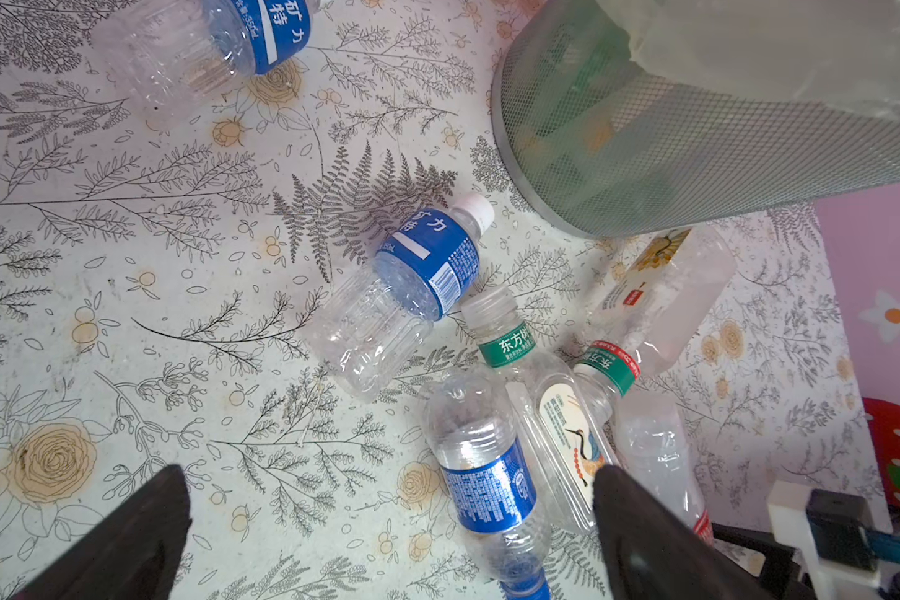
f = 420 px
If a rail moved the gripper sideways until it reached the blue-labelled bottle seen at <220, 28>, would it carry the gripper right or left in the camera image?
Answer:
left
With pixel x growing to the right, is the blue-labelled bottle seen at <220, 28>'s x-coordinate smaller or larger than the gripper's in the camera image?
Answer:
smaller
